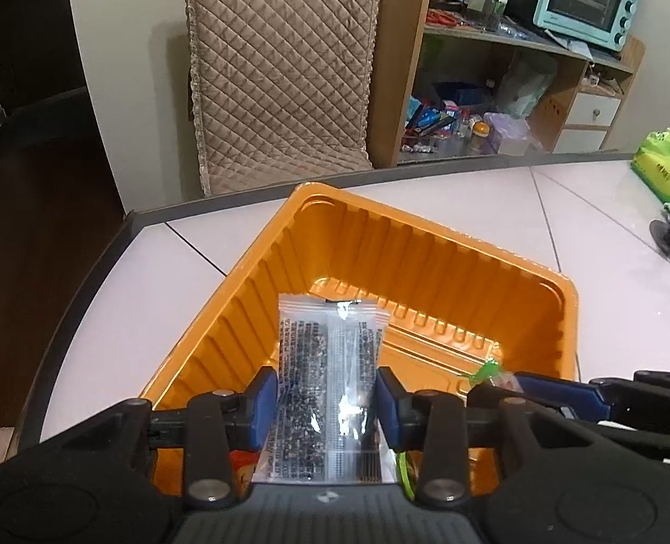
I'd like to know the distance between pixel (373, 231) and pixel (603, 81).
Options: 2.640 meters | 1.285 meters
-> 1.285 meters
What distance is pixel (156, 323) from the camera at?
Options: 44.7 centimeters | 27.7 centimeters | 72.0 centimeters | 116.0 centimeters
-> 27.7 centimeters
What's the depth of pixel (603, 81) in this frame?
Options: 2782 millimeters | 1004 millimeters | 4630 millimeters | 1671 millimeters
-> 1004 millimeters
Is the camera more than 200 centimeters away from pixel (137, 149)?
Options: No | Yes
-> No
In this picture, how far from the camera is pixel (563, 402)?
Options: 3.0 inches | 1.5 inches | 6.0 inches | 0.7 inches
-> 6.0 inches
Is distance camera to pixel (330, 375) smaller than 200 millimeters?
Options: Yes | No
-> Yes
